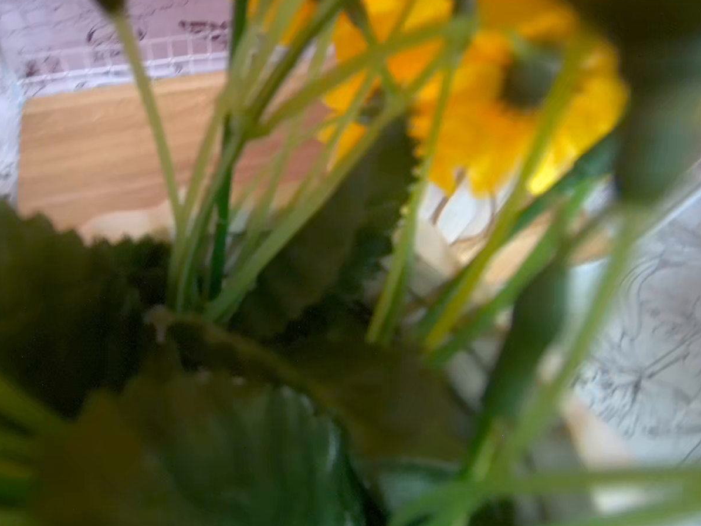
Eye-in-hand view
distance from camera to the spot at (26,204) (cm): 17
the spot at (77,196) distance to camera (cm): 18
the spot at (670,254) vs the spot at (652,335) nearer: spot at (652,335)
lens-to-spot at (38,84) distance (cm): 23
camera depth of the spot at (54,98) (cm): 21
